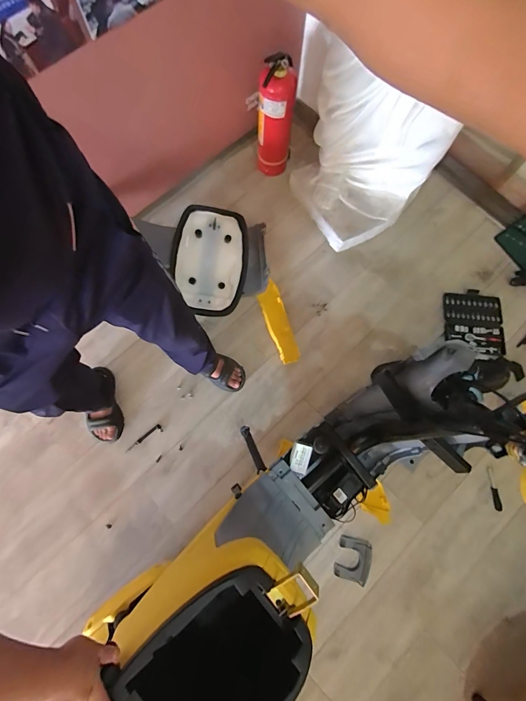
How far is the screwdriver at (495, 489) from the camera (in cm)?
118.4
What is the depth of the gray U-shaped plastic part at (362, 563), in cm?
112.7
